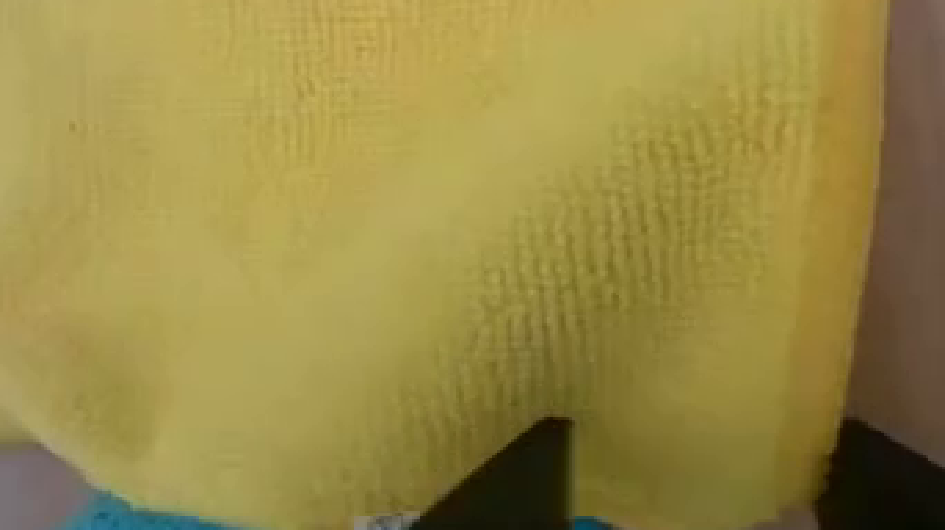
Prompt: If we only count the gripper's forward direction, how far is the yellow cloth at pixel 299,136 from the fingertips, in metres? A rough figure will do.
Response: 0.02 metres

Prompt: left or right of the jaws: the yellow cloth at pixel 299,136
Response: left

